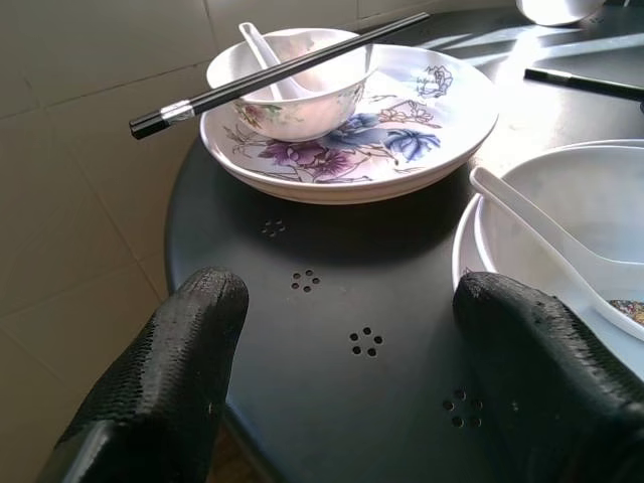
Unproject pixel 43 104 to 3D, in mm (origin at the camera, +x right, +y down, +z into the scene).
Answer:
(-287, -139, 415)

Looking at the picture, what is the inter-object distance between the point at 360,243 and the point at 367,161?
0.257ft

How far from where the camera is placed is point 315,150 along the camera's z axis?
0.314 m

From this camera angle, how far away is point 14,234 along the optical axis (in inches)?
19.04

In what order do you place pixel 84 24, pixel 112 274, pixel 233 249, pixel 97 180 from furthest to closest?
pixel 112 274 → pixel 97 180 → pixel 84 24 → pixel 233 249

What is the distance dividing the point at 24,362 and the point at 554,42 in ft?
2.713

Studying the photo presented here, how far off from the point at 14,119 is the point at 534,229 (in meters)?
0.483

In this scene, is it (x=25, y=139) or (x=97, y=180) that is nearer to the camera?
(x=25, y=139)

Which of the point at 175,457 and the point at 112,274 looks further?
the point at 112,274

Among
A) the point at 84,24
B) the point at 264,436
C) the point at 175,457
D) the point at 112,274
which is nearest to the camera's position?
the point at 175,457

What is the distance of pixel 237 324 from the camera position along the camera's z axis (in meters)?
0.095

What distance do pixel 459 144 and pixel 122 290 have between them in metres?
0.539

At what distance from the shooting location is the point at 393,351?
193 mm

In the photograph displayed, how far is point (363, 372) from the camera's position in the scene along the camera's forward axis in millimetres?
186

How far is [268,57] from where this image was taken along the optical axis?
1.116 ft

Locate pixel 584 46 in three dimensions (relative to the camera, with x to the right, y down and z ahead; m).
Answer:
(0.273, -0.205, 0.429)

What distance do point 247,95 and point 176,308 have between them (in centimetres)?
23.4

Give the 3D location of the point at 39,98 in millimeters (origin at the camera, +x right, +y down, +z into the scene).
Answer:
(-288, -144, 410)

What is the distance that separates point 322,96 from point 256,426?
0.655 feet

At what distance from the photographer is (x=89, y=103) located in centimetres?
43.5

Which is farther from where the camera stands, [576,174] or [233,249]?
[233,249]

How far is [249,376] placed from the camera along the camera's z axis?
191mm

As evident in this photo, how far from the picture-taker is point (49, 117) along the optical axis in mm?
425
